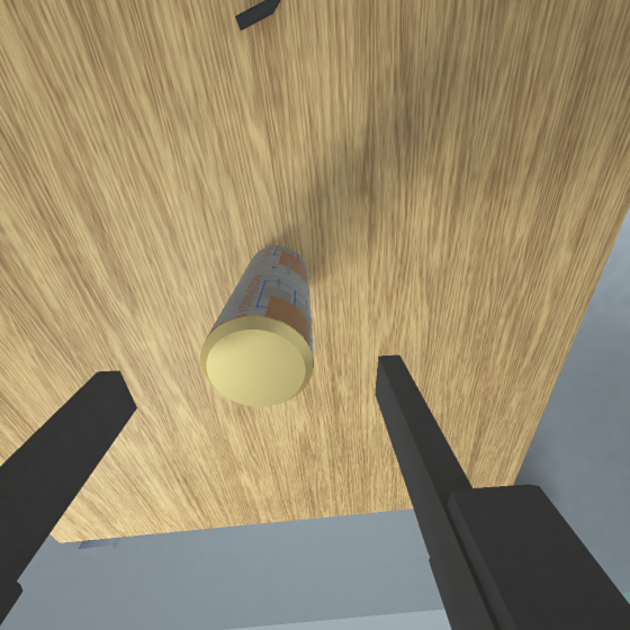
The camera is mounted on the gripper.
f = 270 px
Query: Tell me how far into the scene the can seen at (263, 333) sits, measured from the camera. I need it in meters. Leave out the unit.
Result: 0.117
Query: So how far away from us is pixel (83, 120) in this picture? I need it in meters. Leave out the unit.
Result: 0.187
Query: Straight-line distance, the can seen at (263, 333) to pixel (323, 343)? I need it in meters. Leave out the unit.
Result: 0.169
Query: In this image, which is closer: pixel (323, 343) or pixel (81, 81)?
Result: pixel (81, 81)
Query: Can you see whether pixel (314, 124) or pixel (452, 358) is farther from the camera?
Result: pixel (452, 358)
